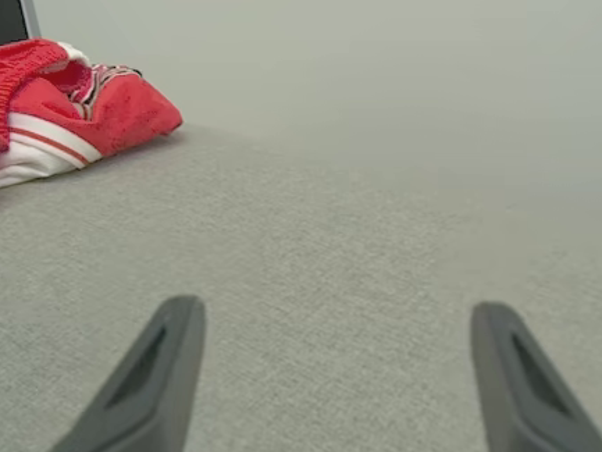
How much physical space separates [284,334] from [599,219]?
1.604 feet

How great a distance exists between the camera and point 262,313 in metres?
0.30

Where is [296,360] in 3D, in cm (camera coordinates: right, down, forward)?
(-0.1, 5.3, 26.8)

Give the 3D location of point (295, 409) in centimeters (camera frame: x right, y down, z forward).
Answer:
(-0.2, 6.6, 24.2)

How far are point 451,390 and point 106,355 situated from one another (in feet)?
0.45

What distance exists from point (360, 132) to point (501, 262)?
0.49 m

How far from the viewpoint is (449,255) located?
13.46 inches

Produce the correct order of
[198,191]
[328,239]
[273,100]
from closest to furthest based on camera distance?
1. [328,239]
2. [198,191]
3. [273,100]

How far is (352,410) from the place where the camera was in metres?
0.24

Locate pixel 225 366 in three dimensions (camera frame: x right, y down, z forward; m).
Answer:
(-0.029, 0.055, 0.267)

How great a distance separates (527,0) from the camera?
63.2 cm

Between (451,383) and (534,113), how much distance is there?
0.48 meters

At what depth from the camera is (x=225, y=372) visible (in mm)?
264

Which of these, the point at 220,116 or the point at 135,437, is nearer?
the point at 135,437

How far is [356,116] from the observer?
80.4 centimetres

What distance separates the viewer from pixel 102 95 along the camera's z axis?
486 mm

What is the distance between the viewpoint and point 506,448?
0.08 m

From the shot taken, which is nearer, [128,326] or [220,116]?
[128,326]

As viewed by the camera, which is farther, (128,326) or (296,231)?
(296,231)

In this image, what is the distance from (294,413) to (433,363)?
0.195 feet

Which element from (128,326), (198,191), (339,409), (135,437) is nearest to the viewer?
(135,437)

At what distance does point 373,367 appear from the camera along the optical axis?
0.26m

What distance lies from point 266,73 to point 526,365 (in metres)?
0.81
